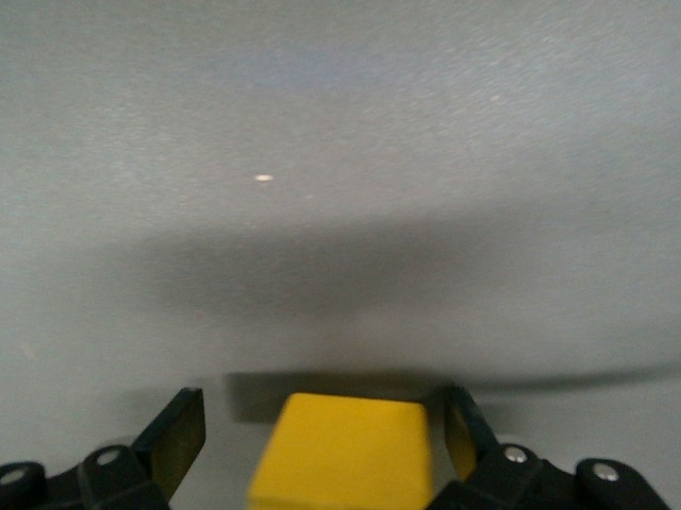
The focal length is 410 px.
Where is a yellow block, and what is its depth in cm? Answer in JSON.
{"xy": [342, 452], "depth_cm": 11.6}
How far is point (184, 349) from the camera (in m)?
0.155
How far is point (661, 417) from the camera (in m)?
0.137
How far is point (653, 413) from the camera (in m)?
0.137
